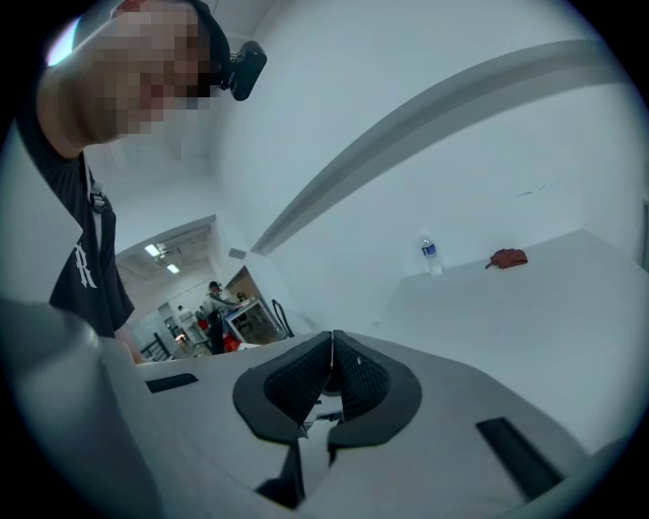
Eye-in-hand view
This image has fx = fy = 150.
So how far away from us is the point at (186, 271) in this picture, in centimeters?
422.6 centimeters.

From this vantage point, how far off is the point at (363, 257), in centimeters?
90.1 centimeters.

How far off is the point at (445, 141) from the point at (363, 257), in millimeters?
704 millimeters.

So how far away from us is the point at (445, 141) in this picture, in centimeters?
41.7 centimeters.

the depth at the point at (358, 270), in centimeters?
96.3 centimeters.

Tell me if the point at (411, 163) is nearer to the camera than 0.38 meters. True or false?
False.

